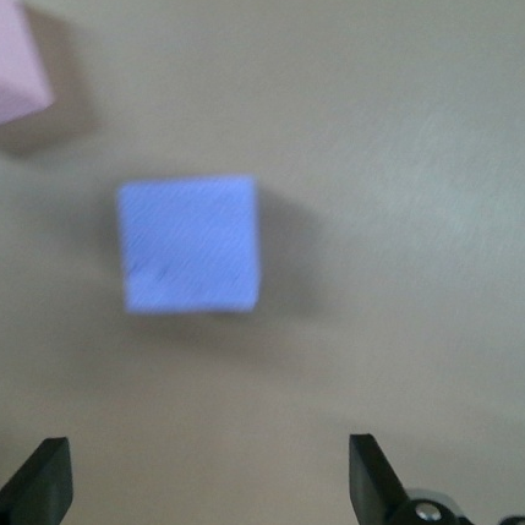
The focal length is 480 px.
Relative to the gripper, where exactly is the purple block at 189,245: left/right, above/below, ahead/behind?
=> left 1.3 cm, up 6.4 cm, forward 6.1 cm
